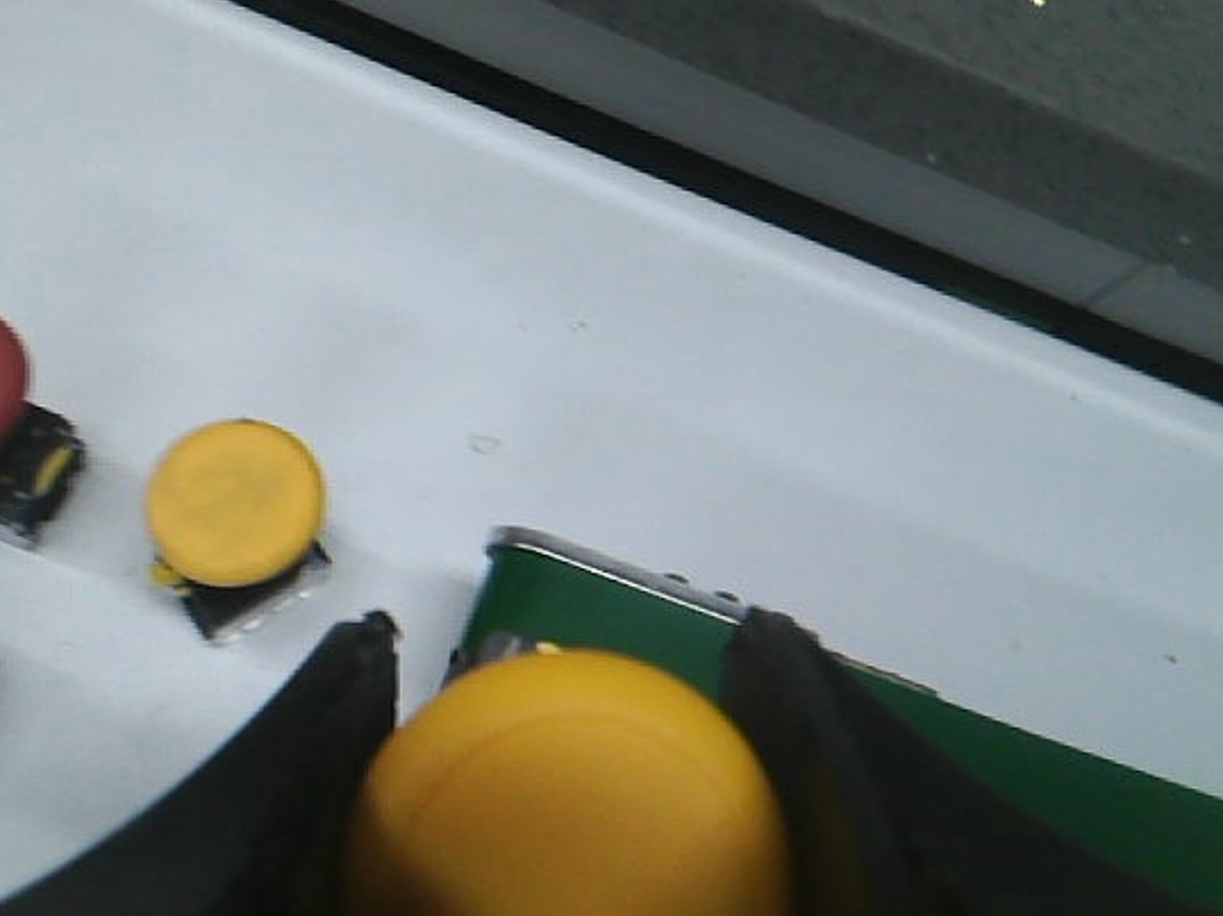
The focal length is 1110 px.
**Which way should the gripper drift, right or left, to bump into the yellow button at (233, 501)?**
left

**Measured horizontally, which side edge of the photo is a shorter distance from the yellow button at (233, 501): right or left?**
left

